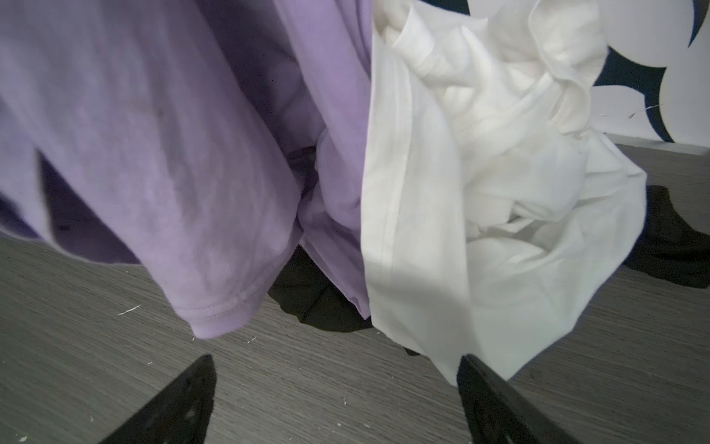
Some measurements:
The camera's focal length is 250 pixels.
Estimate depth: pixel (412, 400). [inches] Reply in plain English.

It's about 7.6 inches away.

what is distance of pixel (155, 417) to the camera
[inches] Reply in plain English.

It's about 2.5 inches away.

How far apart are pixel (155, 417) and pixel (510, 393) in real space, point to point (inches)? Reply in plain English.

Best guess: 3.8 inches.

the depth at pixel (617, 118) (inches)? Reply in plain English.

11.5 inches.

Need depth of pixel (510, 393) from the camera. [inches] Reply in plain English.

Maybe 2.8 inches.

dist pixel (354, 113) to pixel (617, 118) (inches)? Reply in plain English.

Approximately 14.7 inches.

